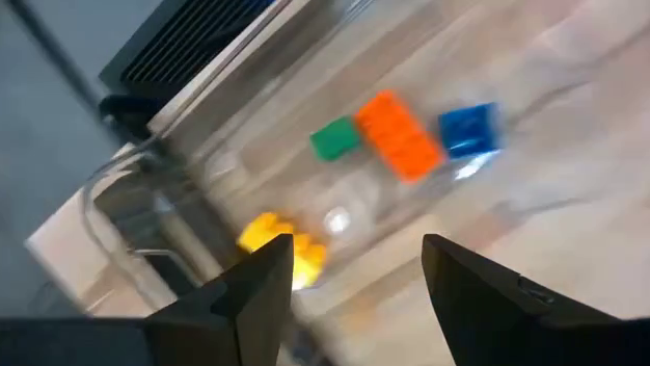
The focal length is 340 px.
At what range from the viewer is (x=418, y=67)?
0.248 meters

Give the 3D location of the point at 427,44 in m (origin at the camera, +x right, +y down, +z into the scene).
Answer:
(0.074, -0.101, 0.244)

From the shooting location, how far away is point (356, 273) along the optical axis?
0.286 m

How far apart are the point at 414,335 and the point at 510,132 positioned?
18.4cm

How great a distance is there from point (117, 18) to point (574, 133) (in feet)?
4.469

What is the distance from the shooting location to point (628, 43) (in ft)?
0.729

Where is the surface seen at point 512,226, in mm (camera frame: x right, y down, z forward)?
(145, 33, 257)

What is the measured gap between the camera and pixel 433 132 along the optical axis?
254 millimetres

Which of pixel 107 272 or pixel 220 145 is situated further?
pixel 107 272

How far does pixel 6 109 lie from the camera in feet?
4.194

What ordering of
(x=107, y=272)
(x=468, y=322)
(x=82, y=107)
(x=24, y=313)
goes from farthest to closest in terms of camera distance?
(x=24, y=313), (x=82, y=107), (x=107, y=272), (x=468, y=322)

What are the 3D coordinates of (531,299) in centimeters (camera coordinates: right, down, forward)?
(3.9, 2.2, 6.3)

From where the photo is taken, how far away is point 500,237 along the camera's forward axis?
0.260 meters

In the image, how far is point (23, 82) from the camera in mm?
1245

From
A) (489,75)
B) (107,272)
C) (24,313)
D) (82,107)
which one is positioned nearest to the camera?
(489,75)

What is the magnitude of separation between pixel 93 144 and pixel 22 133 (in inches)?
12.13

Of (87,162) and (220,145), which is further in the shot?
(87,162)

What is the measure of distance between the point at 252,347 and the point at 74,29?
1.506 meters

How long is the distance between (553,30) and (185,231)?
31.9 cm

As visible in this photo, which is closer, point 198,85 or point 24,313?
point 198,85

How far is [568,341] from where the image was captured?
4.9 centimetres

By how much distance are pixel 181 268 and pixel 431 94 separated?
0.836 feet

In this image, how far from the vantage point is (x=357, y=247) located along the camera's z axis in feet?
0.923
